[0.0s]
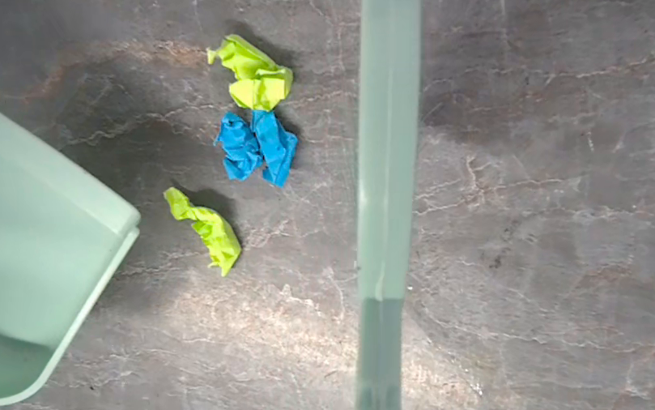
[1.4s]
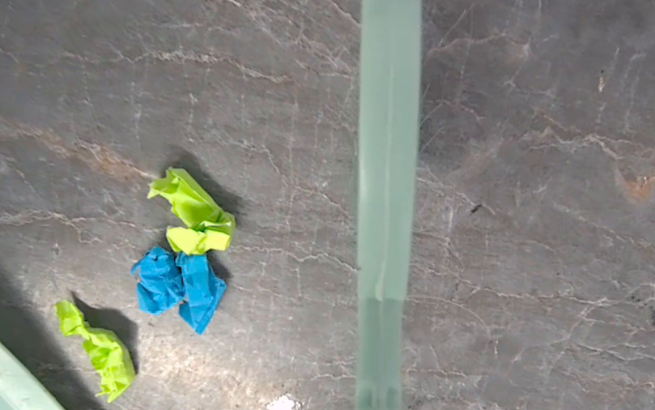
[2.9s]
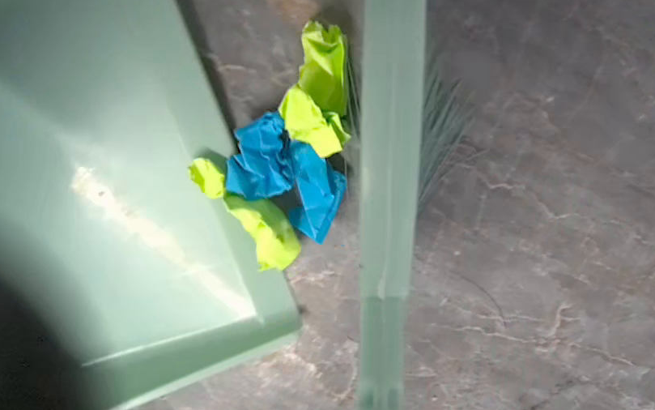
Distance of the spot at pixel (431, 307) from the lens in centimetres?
Roughly 21.7 cm
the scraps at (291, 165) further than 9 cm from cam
Yes
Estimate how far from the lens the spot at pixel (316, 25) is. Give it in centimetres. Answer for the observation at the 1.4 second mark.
Roughly 24.0 cm
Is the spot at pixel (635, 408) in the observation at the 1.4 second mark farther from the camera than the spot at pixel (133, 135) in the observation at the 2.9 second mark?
Yes
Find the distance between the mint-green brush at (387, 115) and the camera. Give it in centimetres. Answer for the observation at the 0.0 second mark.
Roughly 9.0 cm
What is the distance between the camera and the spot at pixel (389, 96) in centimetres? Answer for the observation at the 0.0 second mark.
Roughly 8.9 cm
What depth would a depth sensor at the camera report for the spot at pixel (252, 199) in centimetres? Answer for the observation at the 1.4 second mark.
Roughly 25.2 cm
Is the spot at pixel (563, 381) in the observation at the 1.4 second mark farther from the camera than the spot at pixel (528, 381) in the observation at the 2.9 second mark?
Yes
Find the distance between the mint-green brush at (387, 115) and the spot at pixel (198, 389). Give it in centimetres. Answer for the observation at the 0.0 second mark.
Roughly 26.4 cm
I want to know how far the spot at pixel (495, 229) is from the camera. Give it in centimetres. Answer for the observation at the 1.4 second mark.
Roughly 25.2 cm
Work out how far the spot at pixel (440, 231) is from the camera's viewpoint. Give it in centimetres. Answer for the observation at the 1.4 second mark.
Roughly 25.3 cm
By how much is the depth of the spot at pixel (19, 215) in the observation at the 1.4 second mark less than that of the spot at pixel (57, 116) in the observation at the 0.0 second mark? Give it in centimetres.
5.4 cm
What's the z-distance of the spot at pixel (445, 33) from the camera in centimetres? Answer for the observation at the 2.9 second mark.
Roughly 18.9 cm
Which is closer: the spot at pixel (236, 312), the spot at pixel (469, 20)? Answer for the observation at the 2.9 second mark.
The spot at pixel (469, 20)
